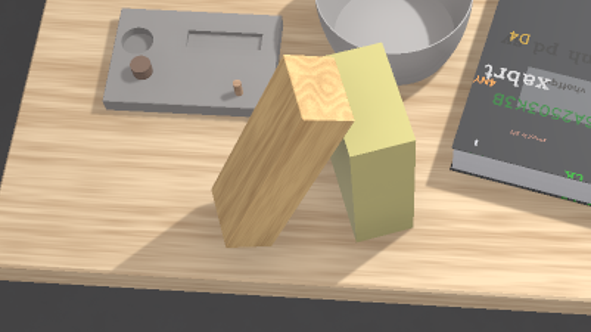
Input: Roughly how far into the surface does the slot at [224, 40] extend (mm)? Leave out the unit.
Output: 5
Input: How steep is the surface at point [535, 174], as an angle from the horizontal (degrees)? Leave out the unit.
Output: 89
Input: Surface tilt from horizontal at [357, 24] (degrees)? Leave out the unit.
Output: 0
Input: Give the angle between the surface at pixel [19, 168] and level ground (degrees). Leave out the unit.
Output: 0
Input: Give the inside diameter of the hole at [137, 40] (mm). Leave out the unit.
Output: 28
